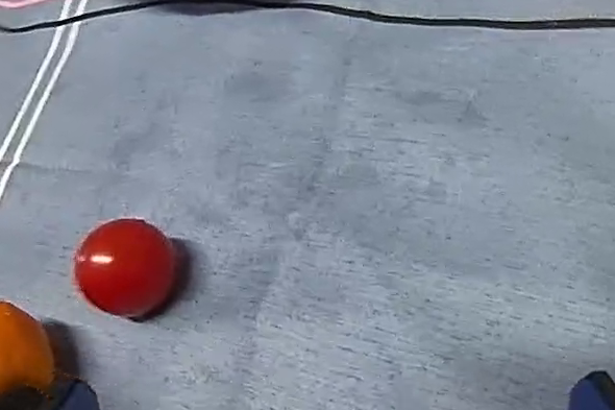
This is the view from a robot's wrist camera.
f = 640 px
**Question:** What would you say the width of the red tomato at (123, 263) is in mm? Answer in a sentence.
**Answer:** It's about 32 mm across.

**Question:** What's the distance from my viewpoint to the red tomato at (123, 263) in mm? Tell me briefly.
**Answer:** Depth: 185 mm.

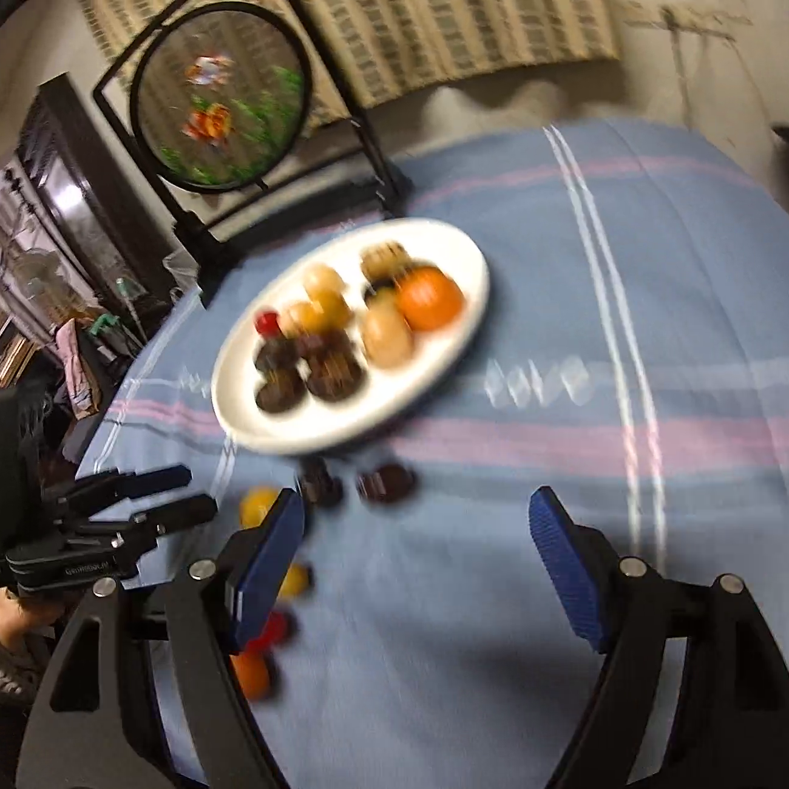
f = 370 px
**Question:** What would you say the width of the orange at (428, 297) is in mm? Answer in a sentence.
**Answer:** It's about 43 mm across.

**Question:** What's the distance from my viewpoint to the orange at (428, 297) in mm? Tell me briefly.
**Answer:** Depth: 249 mm.

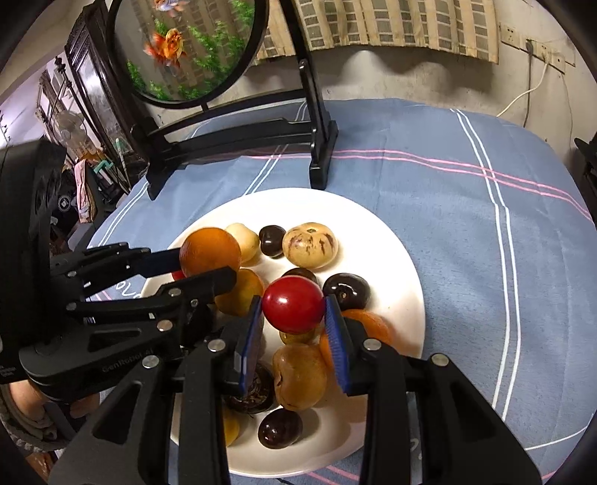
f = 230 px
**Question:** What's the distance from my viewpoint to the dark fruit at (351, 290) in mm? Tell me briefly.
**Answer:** Depth: 150 mm.

